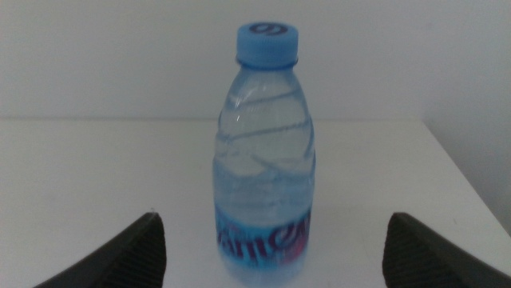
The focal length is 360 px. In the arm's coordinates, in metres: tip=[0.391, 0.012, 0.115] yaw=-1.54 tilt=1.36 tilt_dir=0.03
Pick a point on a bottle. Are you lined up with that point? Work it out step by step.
Bottle: at (265, 152)
Where the gripper would land if it went straight down: below the image
Error right in the image: about -0.002 m
Error up in the image: about 0.077 m
Image right, in the arm's axes = (cos(yaw), sin(yaw)) = (cos(-1.54), sin(-1.54)) = (0.031, -1.000)
Image up, in the arm's axes = (-sin(yaw), cos(yaw)) = (1.000, 0.031)
Move = error right * image right + error up * image up = -0.002 * (0.031, -1.000) + 0.077 * (1.000, 0.031) = (0.077, 0.004) m
New position = tip + move = (0.391, 0.012) + (0.077, 0.004) = (0.468, 0.016) m
Distance to move = sqrt(0.077^2 + 0.004^2) = 0.077 m
Lined up (within 0.02 m)? 0.077 >= 0.02, so no
